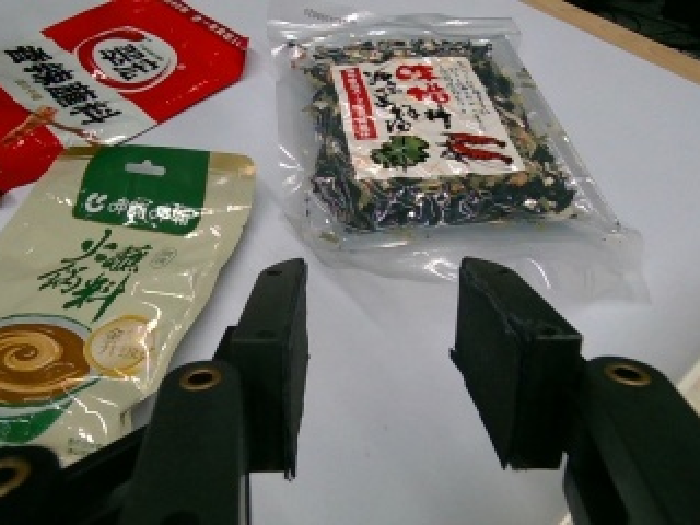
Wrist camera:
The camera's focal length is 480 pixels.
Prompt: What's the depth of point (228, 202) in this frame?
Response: It's about 26.0 cm away.

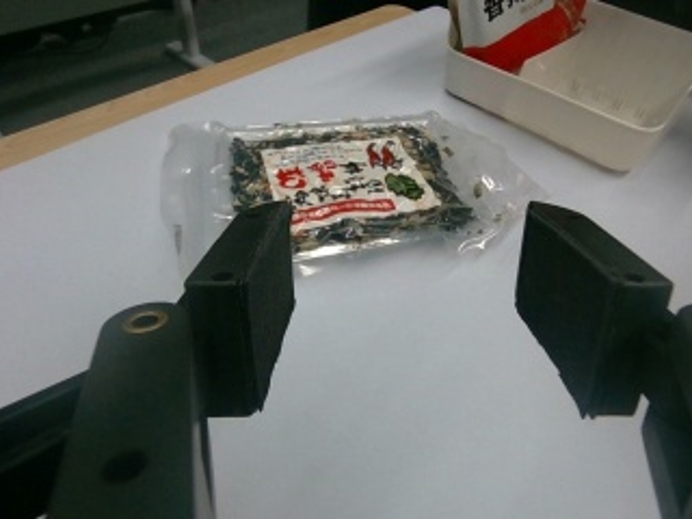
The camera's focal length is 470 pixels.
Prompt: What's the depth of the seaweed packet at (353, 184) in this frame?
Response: It's about 35.8 cm away.

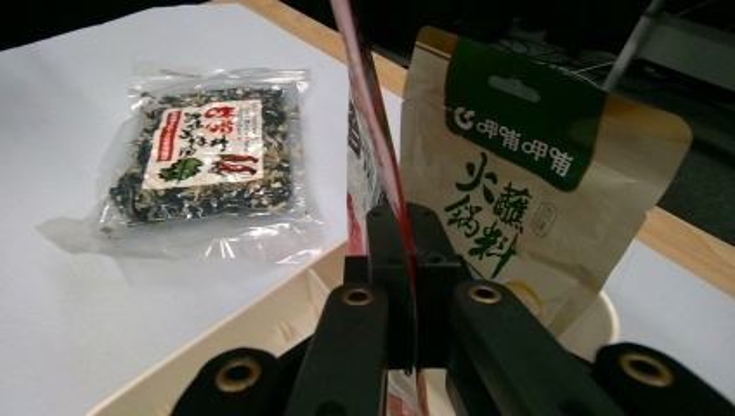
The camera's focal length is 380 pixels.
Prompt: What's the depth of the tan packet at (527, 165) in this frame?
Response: It's about 16.7 cm away.

